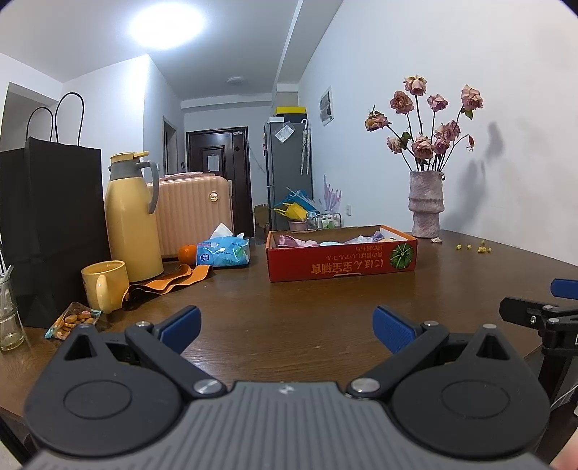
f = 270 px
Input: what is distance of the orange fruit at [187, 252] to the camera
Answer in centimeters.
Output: I'd estimate 68.1cm.
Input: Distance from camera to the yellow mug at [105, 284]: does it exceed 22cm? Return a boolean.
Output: True
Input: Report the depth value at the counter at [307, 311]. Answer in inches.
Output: Somewhere near 16.2in.
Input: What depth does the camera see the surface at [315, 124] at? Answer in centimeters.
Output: 294.5cm or so.
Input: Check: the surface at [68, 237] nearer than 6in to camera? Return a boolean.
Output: False
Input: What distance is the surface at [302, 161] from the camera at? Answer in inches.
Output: 130.2in, roughly.
